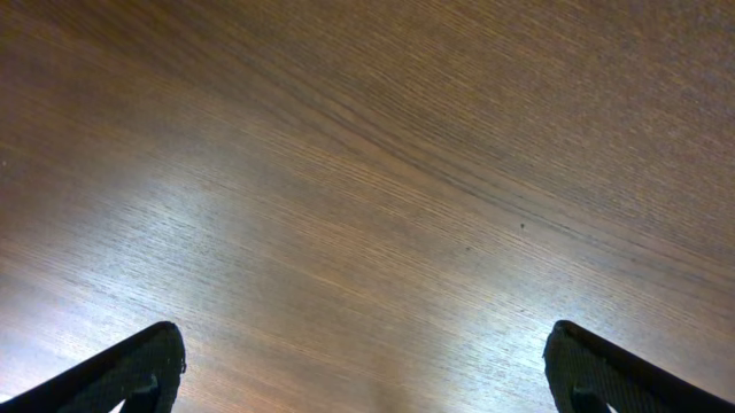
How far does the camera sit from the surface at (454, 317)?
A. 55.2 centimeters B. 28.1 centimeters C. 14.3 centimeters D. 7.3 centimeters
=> B. 28.1 centimeters
